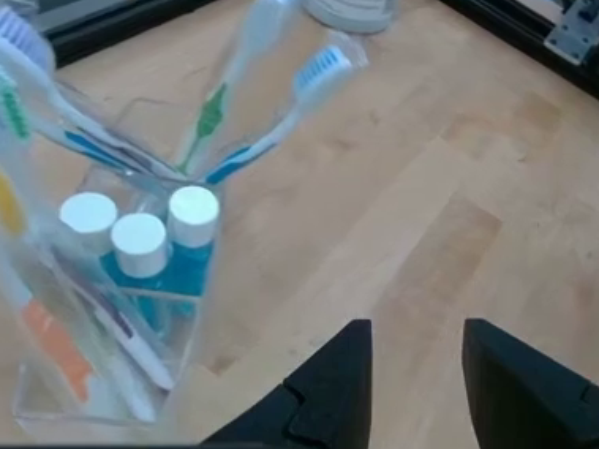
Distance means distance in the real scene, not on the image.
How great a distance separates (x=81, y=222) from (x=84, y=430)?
0.11 m

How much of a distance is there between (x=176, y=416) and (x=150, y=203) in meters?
0.11

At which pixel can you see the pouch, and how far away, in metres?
[65,275], 0.192 metres

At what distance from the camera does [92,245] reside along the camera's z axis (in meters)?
0.23

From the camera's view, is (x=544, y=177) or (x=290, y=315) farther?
(x=544, y=177)

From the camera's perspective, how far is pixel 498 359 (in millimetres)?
80

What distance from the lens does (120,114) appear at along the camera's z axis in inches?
15.80

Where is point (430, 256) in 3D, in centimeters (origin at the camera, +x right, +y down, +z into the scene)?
(10.0, 2.5, 37.8)

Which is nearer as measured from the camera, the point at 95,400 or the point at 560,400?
the point at 560,400

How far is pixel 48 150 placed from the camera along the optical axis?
367 millimetres

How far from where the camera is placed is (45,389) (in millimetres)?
269

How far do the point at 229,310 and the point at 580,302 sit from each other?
0.888ft

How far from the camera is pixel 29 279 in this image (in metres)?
0.17

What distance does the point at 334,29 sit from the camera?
0.53m

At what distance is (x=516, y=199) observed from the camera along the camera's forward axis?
43.4 cm

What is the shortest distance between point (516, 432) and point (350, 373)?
2.7cm

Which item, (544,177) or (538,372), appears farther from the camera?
(544,177)

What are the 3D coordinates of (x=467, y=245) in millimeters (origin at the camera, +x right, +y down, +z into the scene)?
(133, 17, 391)
